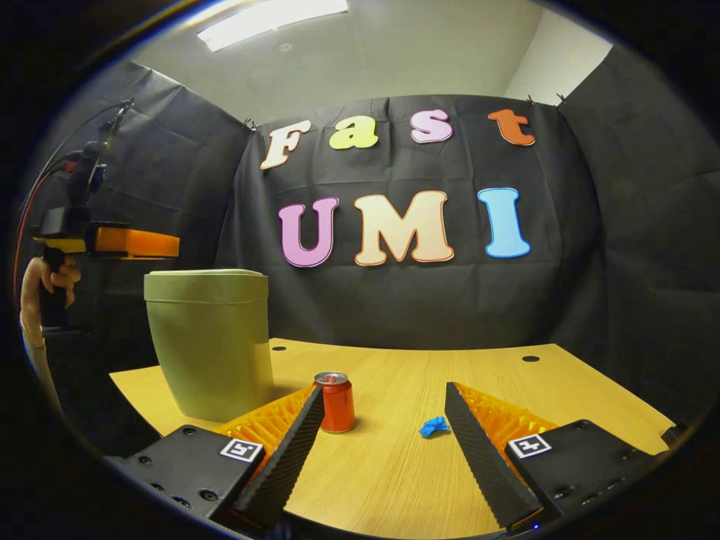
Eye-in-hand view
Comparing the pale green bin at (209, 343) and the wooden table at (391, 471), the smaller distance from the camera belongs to the wooden table.
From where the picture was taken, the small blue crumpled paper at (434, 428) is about 286 millimeters away.
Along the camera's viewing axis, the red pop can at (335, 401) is 304 millimeters out.
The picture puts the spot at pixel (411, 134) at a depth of 876 millimeters.
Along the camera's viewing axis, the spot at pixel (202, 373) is 288 millimeters out.
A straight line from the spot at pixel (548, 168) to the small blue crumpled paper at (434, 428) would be 975 millimeters long.
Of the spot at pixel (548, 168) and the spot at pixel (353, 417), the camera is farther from the spot at pixel (548, 168).
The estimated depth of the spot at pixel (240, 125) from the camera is 1170 millimeters.
